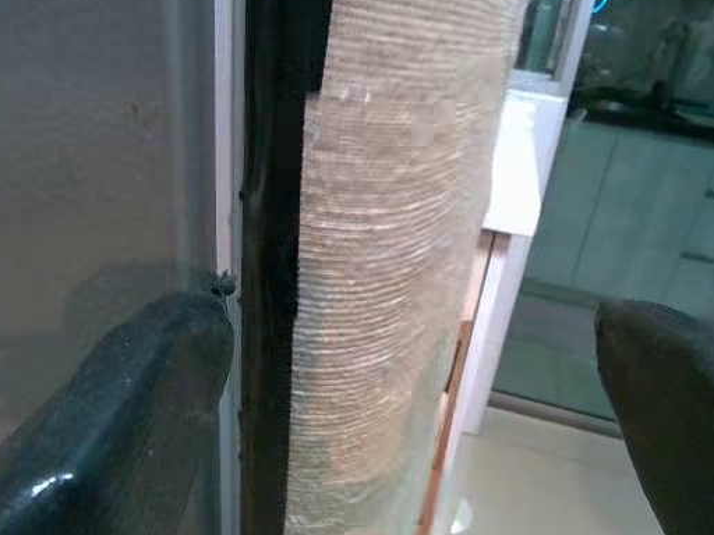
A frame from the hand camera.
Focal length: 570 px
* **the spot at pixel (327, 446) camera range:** 11.9 cm
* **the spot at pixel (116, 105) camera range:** 9.2 cm
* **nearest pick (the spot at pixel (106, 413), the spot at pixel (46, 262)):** the spot at pixel (106, 413)
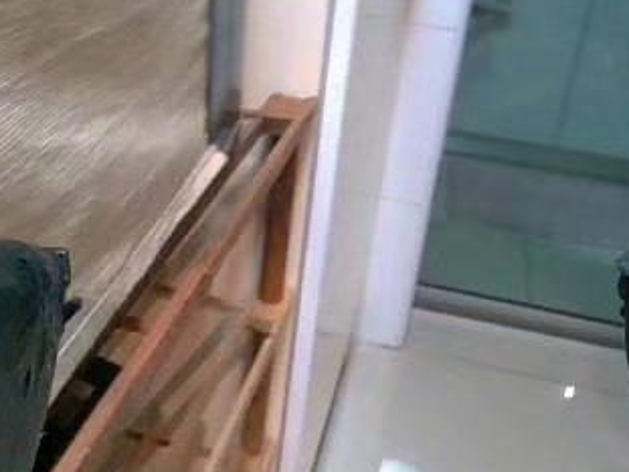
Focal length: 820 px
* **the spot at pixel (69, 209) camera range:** 29.0 cm
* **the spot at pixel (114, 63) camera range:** 31.0 cm
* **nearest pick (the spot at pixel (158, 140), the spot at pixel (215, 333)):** the spot at pixel (158, 140)
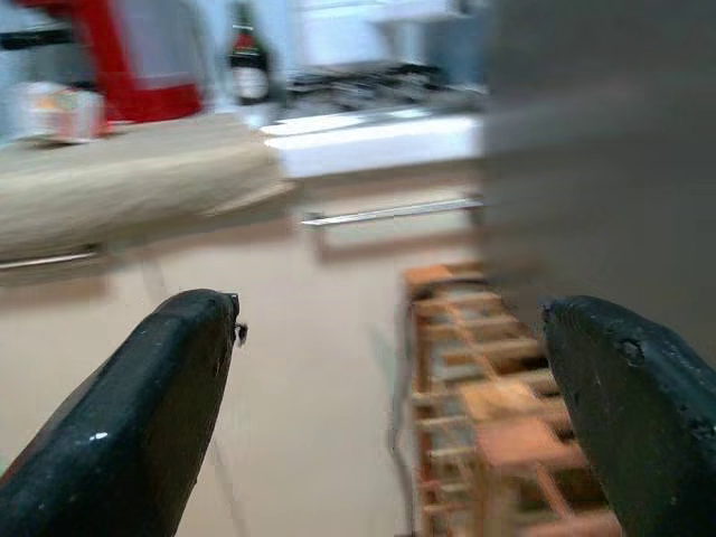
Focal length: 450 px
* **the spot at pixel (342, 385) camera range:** 60.0 cm
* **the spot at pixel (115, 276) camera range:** 49.5 cm
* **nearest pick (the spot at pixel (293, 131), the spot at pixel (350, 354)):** the spot at pixel (293, 131)
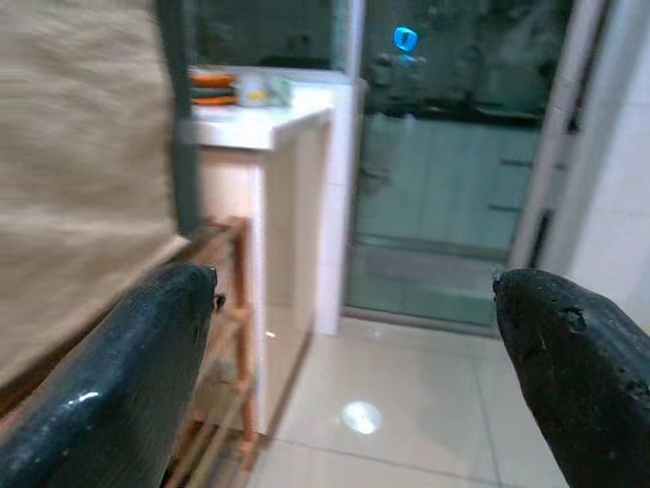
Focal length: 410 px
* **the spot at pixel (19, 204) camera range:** 31.6 cm
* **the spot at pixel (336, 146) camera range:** 111.0 cm
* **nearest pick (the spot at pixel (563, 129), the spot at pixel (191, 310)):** the spot at pixel (191, 310)
